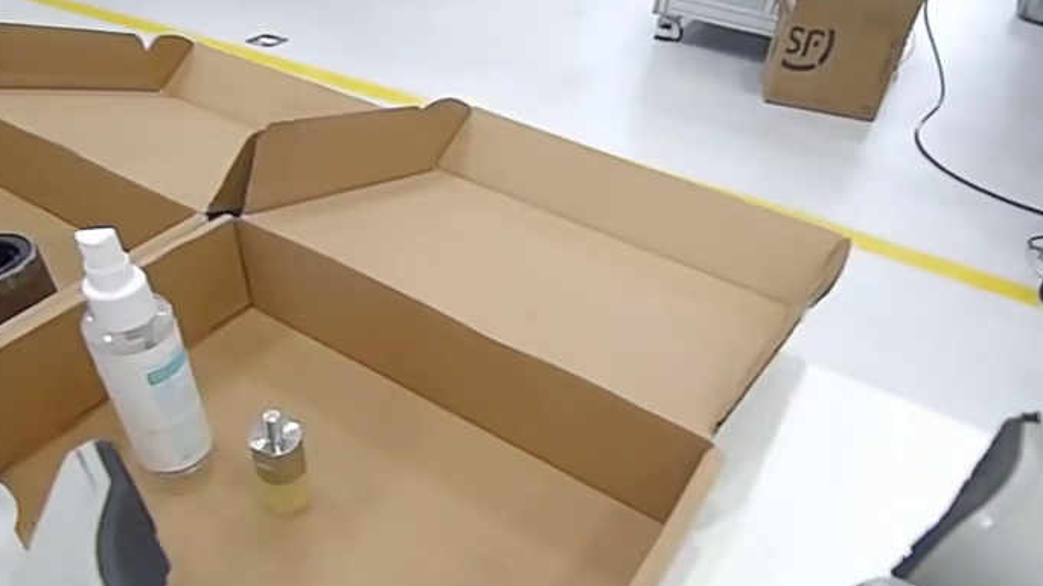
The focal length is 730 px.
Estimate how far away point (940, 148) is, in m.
2.174
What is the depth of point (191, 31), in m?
2.396
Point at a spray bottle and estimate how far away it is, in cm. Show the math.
Position in the image: (142, 370)
Edges: (94, 366), (180, 336)
Span in pixels = sqrt((180 - 94)**2 + (366 - 336)**2) = 91 px
Physical span ~ 4.0 cm
Distance from the camera = focal length * physical span / span in pixels = 730 * 4.0 / 91 = 32.1 cm
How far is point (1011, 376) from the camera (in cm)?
141.7
